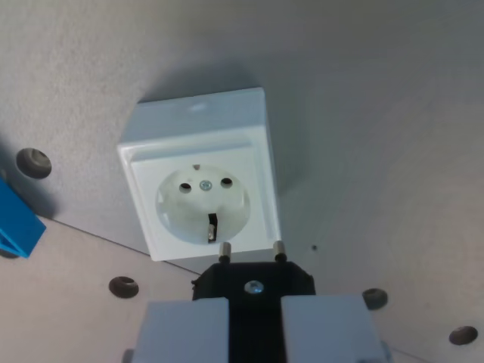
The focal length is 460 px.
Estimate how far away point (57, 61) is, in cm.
21.3
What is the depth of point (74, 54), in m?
0.21
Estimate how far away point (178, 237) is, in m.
0.20
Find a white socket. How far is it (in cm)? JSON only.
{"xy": [195, 153], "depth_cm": 18.2}
